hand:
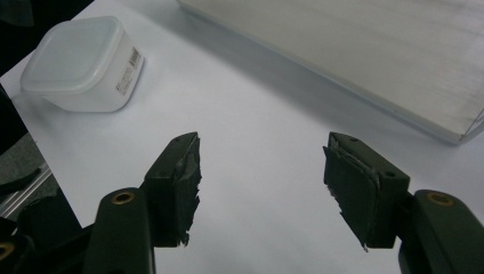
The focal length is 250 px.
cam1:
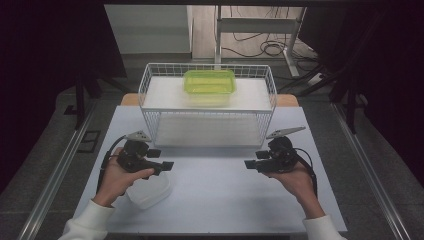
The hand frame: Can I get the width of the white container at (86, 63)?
135 mm
